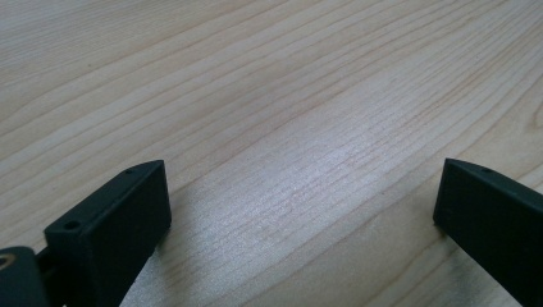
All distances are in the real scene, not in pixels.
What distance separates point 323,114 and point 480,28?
12.8cm

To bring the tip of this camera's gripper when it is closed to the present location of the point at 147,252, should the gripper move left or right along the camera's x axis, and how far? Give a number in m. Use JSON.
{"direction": "left", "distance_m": 0.046}

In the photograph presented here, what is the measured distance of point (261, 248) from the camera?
0.395 feet

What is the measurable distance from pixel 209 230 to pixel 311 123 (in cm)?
7.5

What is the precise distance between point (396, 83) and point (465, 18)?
8.1 centimetres

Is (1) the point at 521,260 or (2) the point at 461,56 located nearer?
(1) the point at 521,260

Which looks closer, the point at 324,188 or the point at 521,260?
the point at 521,260

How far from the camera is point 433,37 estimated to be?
0.582 feet

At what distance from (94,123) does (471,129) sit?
203mm

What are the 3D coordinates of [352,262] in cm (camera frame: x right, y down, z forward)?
(3.4, 4.6, 11.7)

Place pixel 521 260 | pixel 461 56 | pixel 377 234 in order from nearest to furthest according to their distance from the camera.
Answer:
pixel 521 260 < pixel 377 234 < pixel 461 56

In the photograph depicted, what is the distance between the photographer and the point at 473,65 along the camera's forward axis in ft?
0.545

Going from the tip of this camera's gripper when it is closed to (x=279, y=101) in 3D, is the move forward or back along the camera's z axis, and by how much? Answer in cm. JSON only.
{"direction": "forward", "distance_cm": 4.2}

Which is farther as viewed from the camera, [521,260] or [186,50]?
[186,50]

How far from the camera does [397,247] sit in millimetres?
120

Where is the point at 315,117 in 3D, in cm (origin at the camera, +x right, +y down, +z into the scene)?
(2.4, -2.0, 15.0)

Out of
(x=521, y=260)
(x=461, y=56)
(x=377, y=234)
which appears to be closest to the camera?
(x=521, y=260)

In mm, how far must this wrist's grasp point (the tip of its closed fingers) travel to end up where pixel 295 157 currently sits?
27

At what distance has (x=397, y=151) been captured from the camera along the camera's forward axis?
0.462ft

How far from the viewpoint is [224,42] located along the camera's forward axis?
0.177 m

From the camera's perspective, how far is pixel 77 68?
169mm

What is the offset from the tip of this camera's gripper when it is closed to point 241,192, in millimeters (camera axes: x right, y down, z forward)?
(-24, 11, 18)

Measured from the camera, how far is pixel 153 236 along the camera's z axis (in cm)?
8.5

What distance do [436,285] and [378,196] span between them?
0.042 metres

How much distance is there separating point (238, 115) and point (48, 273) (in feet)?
0.357

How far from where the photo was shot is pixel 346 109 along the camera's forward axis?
0.500 feet

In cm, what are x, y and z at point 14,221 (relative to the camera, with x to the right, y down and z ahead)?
(-11.8, 3.1, 12.7)
